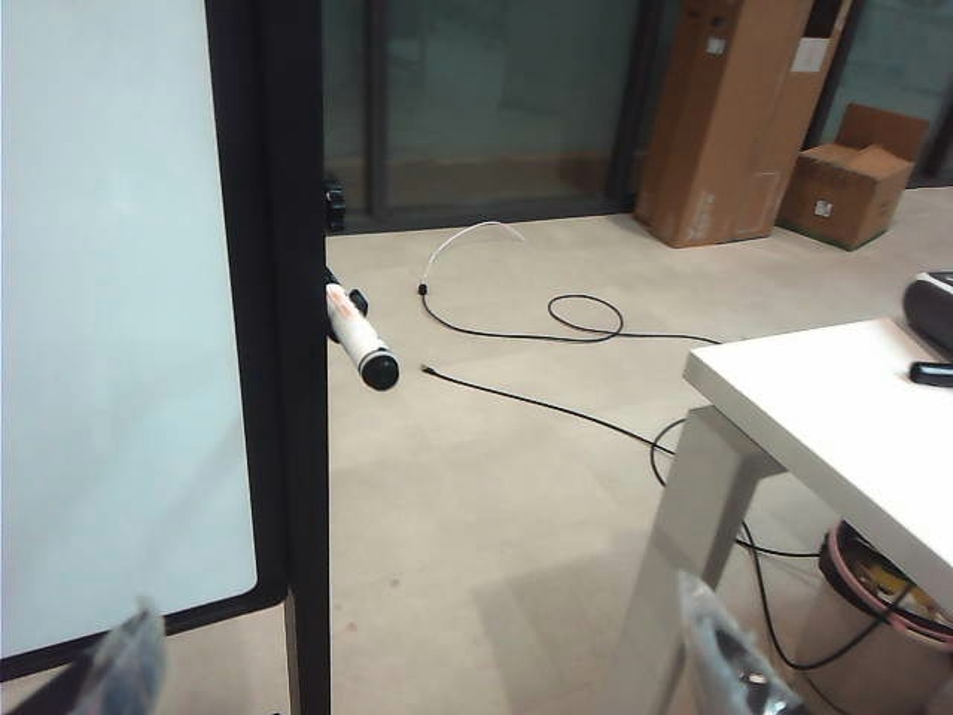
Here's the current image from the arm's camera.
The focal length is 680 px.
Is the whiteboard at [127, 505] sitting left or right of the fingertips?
I'm going with left.
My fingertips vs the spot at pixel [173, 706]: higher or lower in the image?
In the image, the fingertips appear higher than the spot at pixel [173, 706].
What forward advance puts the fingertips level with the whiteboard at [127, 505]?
Roughly 0.164 m ahead of the tips.
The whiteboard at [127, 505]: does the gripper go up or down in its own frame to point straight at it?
Move the gripper down.
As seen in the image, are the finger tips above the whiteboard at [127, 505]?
No.
